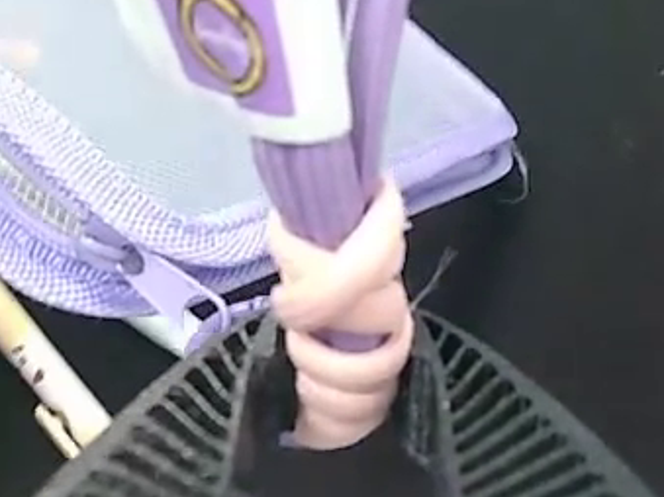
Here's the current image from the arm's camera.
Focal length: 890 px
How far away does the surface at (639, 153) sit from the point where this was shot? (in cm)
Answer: 34.4 centimeters.
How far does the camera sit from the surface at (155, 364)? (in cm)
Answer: 27.8 centimeters.
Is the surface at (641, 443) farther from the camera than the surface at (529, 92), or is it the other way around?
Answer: The surface at (529, 92).
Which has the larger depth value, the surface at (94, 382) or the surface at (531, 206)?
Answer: The surface at (531, 206).
